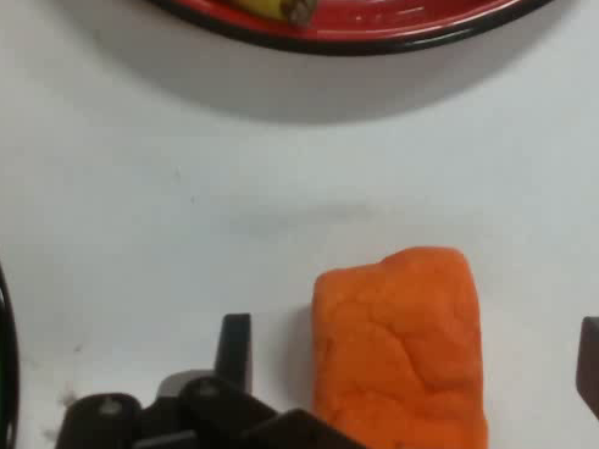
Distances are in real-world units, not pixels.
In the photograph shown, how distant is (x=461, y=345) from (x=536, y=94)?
10.8 centimetres

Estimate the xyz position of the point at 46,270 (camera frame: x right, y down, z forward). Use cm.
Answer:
(-8.6, 1.6, 25.1)

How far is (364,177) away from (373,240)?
0.022 metres

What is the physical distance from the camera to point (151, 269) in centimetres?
25.2

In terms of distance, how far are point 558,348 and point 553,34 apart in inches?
4.32

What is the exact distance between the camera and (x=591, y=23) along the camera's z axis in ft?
0.866

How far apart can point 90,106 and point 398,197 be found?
112 millimetres

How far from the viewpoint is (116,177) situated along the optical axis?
0.255 m

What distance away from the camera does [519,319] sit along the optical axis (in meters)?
0.253

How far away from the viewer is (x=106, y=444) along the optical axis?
0.110 m

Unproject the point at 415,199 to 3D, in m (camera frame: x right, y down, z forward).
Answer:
(0.040, -0.009, 0.257)

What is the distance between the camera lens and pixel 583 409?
0.823ft

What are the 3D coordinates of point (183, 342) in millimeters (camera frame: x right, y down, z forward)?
(-39, 40, 250)

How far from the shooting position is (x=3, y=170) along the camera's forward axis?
0.254 m

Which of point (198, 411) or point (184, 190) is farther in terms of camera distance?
point (184, 190)

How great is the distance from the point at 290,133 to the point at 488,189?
2.81 inches

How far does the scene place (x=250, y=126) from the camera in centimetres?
25.8

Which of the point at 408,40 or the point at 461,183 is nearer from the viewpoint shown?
the point at 408,40

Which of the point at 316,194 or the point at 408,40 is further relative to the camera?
the point at 316,194

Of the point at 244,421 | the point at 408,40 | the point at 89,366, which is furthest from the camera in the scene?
the point at 89,366

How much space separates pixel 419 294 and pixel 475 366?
24mm

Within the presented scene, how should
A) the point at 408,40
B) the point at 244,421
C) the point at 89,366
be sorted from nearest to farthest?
the point at 244,421 → the point at 408,40 → the point at 89,366

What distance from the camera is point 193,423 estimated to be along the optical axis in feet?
0.411
